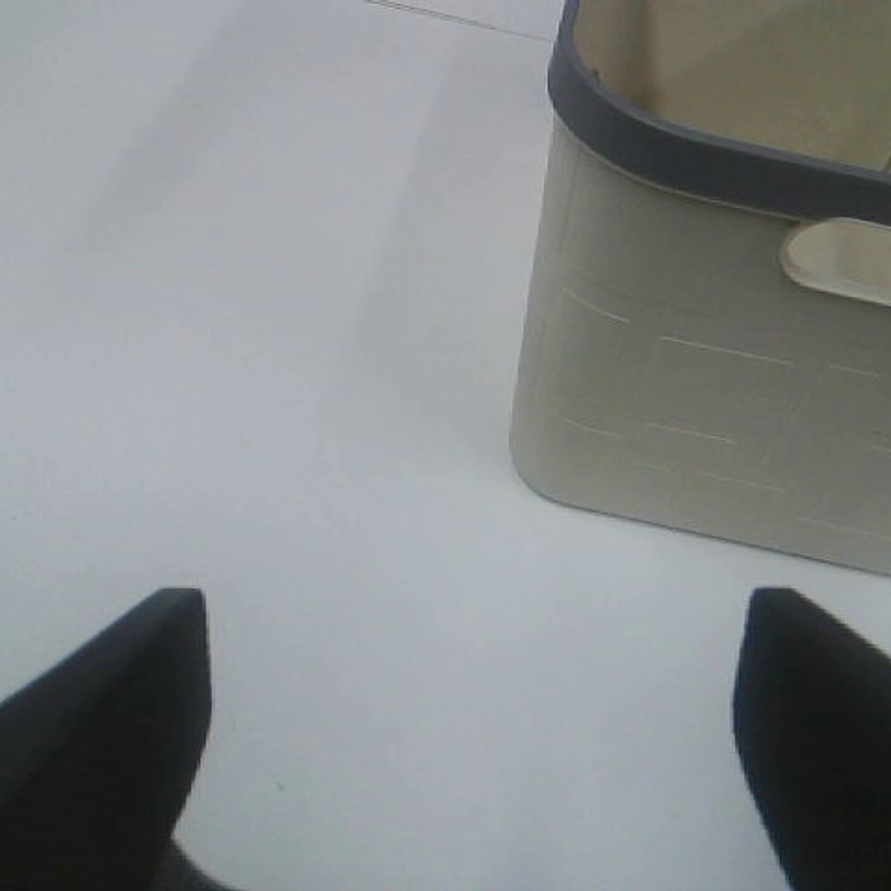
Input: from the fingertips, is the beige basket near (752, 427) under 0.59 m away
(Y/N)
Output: Y
